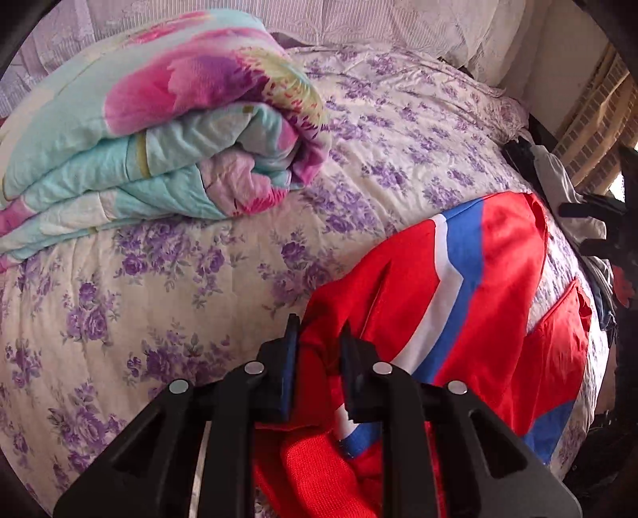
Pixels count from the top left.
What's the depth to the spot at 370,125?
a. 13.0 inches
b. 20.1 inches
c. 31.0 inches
a
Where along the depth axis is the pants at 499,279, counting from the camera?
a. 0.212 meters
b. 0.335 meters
a
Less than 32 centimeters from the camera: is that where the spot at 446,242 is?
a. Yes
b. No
a
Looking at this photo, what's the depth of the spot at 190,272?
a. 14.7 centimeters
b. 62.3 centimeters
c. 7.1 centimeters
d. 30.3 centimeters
a
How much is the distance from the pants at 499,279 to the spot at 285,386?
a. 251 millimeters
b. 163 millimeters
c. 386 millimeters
a
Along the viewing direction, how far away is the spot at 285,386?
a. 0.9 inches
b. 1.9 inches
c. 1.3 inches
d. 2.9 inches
d
